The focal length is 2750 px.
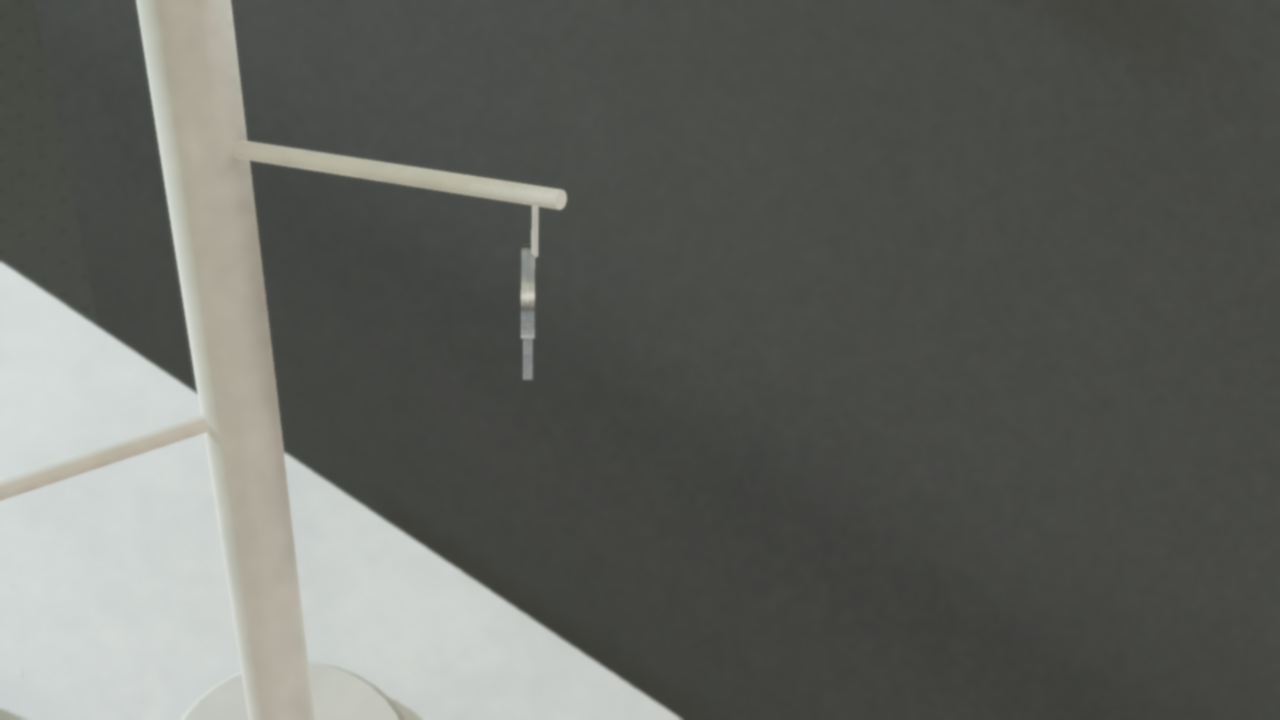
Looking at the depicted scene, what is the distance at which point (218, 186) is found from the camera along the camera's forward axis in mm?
811

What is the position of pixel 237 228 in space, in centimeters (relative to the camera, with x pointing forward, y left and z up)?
(83.0, 12.2, 4.0)

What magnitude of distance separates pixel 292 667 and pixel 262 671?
11 mm

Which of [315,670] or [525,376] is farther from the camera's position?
[315,670]

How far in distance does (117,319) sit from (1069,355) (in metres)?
0.69

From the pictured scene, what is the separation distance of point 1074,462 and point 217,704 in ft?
1.19

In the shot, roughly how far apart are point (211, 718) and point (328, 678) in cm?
5.1

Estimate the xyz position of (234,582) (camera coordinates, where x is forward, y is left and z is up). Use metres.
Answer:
(0.987, 0.146, -0.080)

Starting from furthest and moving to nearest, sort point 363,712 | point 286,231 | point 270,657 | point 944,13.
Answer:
point 286,231 > point 363,712 > point 270,657 > point 944,13

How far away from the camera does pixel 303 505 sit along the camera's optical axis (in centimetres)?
120.9

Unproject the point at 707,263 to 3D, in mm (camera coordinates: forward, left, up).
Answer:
(1139, -28, 40)

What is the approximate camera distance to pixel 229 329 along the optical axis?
0.86m

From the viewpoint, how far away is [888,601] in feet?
4.01

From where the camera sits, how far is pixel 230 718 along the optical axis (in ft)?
3.70

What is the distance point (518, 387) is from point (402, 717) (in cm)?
22.4

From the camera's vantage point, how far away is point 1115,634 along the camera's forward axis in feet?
3.70

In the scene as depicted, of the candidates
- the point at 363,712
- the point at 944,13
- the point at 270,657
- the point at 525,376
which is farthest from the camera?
the point at 363,712

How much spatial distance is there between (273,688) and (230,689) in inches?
3.99

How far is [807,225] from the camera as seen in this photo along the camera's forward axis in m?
1.08

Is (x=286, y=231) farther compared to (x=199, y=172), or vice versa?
(x=286, y=231)

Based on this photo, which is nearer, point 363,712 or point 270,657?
point 270,657

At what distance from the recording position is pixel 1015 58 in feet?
3.08

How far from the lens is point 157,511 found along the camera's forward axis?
120.5 cm
